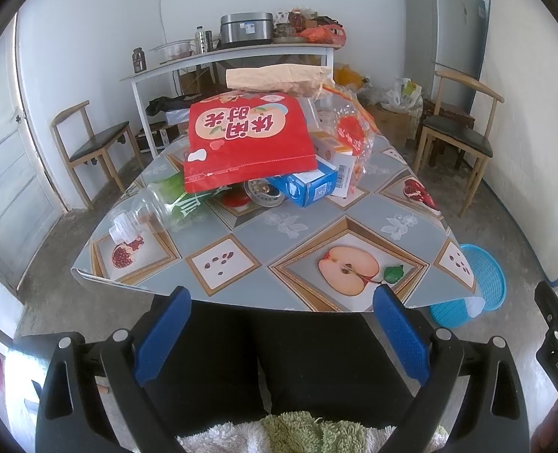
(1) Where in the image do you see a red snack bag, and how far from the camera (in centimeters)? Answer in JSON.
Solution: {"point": [244, 141], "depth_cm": 22.7}
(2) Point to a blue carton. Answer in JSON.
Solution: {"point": [307, 185]}
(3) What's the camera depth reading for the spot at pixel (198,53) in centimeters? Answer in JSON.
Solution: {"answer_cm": 100.9}
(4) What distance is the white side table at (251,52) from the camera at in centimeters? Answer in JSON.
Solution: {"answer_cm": 83.9}
